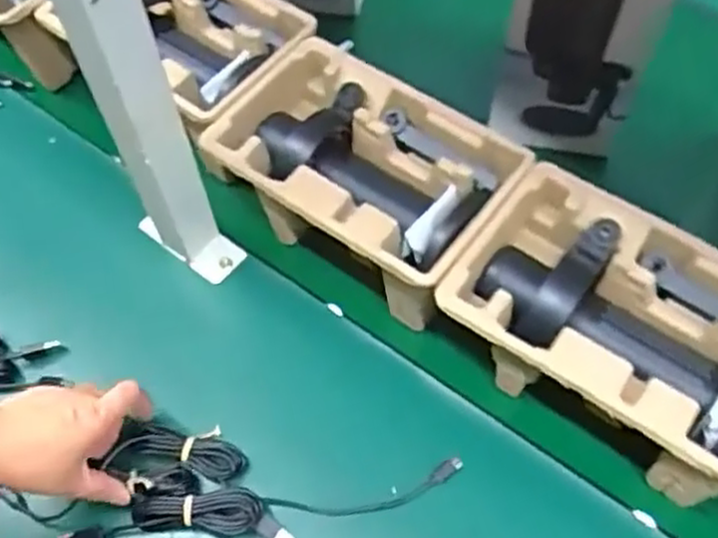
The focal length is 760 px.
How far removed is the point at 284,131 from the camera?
61.4cm

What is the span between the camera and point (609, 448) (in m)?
0.572

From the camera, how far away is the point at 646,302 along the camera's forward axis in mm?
536

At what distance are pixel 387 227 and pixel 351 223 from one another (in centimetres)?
2.7

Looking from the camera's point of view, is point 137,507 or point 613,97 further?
point 613,97

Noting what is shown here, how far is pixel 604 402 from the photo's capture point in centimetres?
47.8

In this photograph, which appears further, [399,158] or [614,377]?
[399,158]

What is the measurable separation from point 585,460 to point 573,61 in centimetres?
31.2

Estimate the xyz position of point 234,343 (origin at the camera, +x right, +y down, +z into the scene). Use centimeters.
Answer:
(-10.5, 6.3, 63.8)

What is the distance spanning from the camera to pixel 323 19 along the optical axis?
31.42 inches

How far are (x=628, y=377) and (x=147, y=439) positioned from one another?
1.105 ft

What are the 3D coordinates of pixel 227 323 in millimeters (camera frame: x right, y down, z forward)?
(-111, 46, 639)

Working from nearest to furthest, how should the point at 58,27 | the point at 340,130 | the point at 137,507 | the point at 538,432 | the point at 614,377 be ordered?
the point at 614,377, the point at 137,507, the point at 538,432, the point at 340,130, the point at 58,27

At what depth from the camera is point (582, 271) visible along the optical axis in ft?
1.738

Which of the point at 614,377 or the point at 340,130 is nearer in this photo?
the point at 614,377

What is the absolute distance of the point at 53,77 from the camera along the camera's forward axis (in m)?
0.743

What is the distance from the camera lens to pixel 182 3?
2.254 feet

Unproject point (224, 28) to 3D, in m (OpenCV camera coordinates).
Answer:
(-0.123, -0.221, 0.689)

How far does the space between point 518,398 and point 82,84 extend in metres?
0.522

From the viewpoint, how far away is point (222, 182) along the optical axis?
27.57 inches

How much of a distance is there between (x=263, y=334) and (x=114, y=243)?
0.169m

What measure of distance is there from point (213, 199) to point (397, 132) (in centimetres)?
20.8

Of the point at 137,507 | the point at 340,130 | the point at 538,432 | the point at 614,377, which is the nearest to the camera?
the point at 614,377
